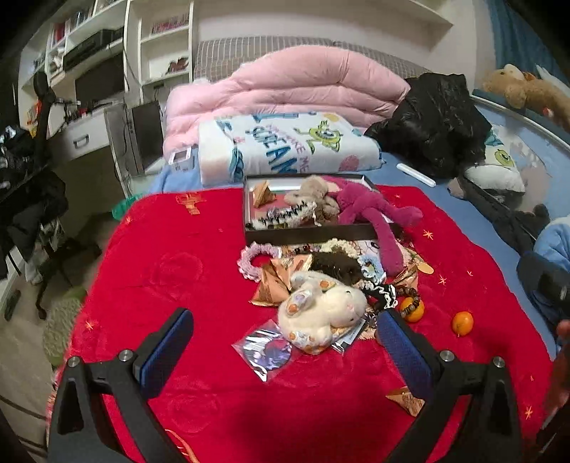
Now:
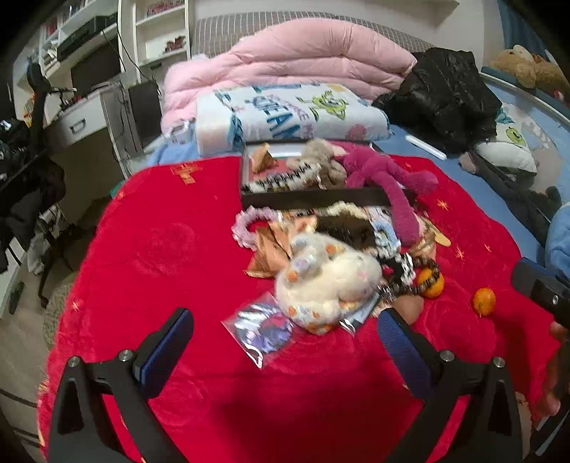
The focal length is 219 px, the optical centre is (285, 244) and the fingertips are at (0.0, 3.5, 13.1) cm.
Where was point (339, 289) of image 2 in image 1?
[330, 317]
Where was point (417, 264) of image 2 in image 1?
[400, 292]
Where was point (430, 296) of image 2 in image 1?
[411, 321]
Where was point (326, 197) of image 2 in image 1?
[321, 232]
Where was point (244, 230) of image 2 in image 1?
[249, 264]
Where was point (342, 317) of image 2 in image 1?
[333, 341]
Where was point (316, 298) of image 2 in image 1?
[312, 325]
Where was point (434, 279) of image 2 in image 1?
[414, 306]
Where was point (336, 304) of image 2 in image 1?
[328, 330]
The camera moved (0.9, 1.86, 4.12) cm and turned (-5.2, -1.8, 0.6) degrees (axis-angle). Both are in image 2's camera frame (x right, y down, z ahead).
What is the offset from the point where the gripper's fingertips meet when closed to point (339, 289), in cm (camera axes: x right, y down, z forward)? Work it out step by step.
In image 1: (330, 317)
Lens distortion: small
Corrected for the turn = (330, 317) rotated by (5.2, 1.8, -0.6) degrees = (337, 295)
Disparity in y = 295 - 289 = 6 px, too small to triangulate
Depth: about 19.7 cm
Right of the camera: about 5.0 cm
Down from the camera: about 4.2 cm
From the fingertips = (right, down, depth) - fingertips = (5.0, 4.2, 19.7) - (0.0, 3.5, 13.1) = (5.0, 0.7, 6.6) cm
If I closed now, would that point be between the fingertips? no
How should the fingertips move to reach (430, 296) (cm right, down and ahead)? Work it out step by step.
In image 1: (411, 321)
Lens distortion: too large to triangulate
Depth: about 22.5 cm
Right of the camera: about 18.1 cm
Down from the camera: about 6.5 cm
From the fingertips = (right, down, depth) - fingertips = (18.1, 6.5, 22.5) - (0.0, 3.5, 13.1) = (18.1, 3.0, 9.4) cm
If I closed now, would that point be between the fingertips? no
